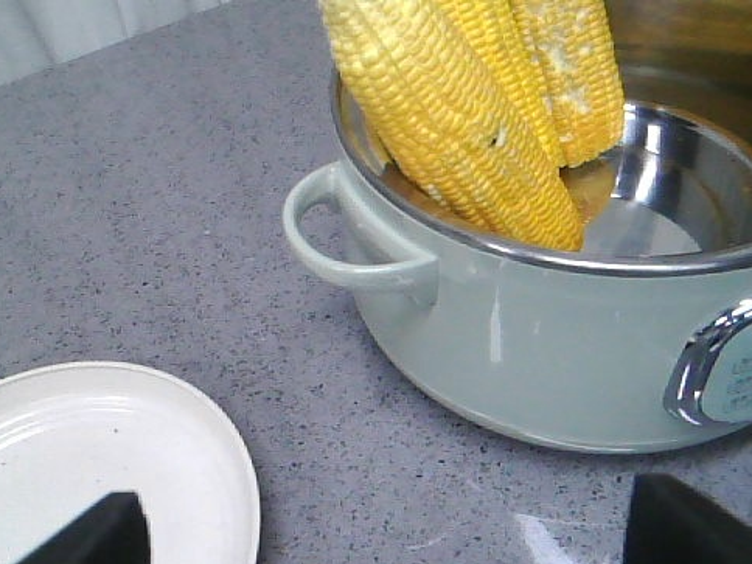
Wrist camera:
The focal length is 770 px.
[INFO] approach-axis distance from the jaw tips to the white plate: 24 cm.
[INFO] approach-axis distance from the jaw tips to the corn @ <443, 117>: 18 cm.
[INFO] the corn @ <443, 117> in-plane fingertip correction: 2 cm right; 4 cm up.
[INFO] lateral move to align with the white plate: 17 cm left.
